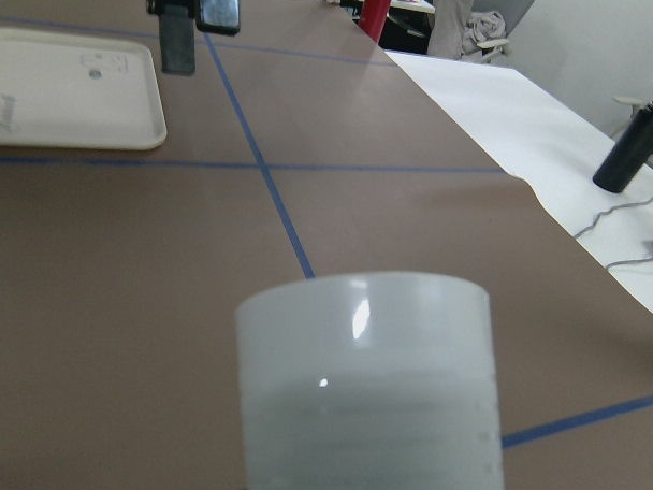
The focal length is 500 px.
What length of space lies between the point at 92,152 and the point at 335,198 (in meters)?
0.283

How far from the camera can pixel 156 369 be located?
1.230 feet

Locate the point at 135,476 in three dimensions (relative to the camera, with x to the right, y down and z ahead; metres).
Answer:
(-0.120, 0.146, 0.315)

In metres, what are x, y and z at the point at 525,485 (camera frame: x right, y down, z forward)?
(0.151, 0.182, 0.377)

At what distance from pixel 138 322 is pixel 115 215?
0.458 ft

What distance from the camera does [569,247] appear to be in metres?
0.656

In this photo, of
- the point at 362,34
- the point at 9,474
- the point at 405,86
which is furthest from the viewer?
the point at 362,34

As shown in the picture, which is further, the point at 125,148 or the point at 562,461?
the point at 125,148

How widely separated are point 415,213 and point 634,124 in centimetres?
68.6

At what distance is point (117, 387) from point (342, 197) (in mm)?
348

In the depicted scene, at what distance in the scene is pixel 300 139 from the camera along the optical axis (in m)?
0.701

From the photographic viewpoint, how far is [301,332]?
0.308 ft

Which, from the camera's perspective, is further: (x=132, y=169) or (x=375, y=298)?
(x=132, y=169)

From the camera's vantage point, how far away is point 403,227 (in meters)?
0.599

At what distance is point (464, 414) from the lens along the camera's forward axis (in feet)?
0.315

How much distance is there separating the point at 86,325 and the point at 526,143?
107.9cm

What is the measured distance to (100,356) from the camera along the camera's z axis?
1.217 ft

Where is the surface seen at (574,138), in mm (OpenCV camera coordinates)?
(643, -278, 1286)

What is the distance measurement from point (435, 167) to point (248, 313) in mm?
672

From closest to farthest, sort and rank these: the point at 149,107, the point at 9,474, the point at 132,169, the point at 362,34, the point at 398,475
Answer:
1. the point at 398,475
2. the point at 9,474
3. the point at 132,169
4. the point at 149,107
5. the point at 362,34

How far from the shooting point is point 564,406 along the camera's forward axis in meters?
0.445

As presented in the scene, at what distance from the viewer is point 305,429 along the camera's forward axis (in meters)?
0.092
